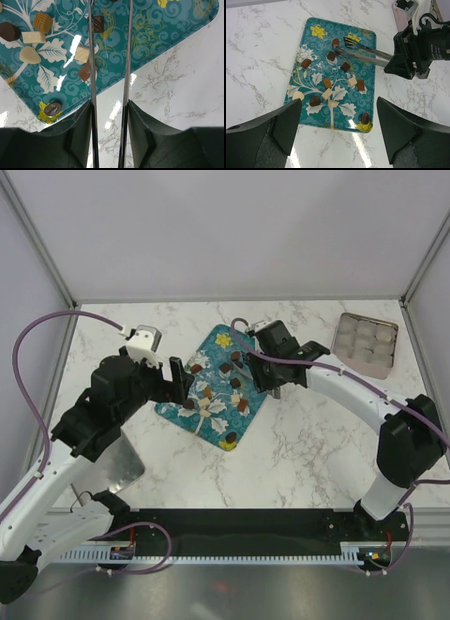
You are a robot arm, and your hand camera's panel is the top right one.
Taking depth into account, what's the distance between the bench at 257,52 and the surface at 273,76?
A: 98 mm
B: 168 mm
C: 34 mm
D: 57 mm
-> A: 98 mm
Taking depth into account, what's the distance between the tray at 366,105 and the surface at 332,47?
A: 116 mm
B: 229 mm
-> B: 229 mm
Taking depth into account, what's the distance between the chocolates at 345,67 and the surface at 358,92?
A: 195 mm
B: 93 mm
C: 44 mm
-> B: 93 mm
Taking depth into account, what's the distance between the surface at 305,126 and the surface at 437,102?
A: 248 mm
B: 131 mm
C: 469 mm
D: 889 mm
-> C: 469 mm
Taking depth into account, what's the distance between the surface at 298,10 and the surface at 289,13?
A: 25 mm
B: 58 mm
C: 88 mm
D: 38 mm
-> D: 38 mm
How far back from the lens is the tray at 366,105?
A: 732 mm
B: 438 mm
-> B: 438 mm
